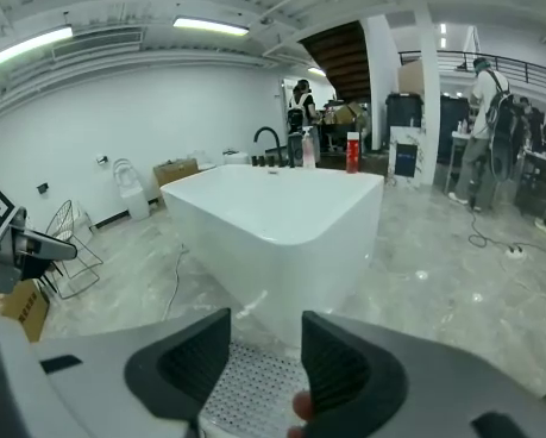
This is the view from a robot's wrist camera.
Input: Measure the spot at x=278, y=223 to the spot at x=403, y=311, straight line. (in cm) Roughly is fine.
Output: roughly 81cm
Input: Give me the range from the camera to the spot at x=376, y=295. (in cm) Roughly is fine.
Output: 86cm from the camera.
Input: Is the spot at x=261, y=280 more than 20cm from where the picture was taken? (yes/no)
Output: yes
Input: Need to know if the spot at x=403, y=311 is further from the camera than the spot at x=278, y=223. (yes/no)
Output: yes
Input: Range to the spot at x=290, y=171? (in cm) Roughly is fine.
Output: 111cm.
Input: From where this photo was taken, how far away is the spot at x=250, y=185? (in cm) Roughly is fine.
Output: 96cm or so.
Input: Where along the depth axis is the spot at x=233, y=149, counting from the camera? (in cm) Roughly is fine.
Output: 394cm or so.
